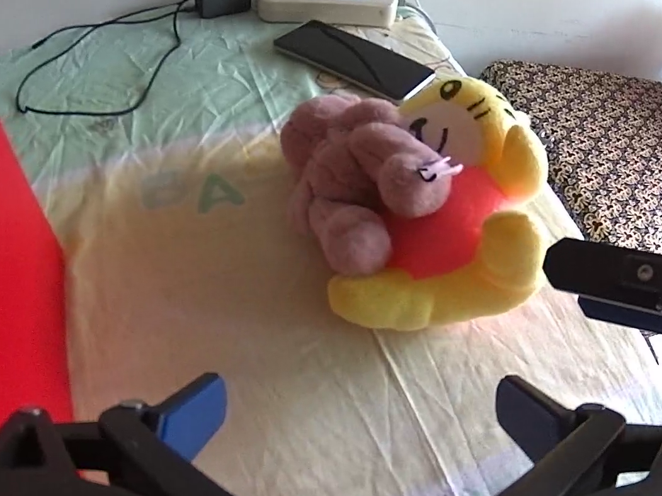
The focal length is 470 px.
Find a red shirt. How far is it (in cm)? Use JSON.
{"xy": [447, 238], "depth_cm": 25.0}
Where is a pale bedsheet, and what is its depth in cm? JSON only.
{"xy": [227, 289], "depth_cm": 28.9}
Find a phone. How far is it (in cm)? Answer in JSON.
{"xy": [353, 56], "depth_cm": 44.1}
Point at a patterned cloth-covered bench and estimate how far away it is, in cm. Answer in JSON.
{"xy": [623, 144], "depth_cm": 65.3}
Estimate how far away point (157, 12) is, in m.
0.483
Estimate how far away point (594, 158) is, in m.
0.617
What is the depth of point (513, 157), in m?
0.259
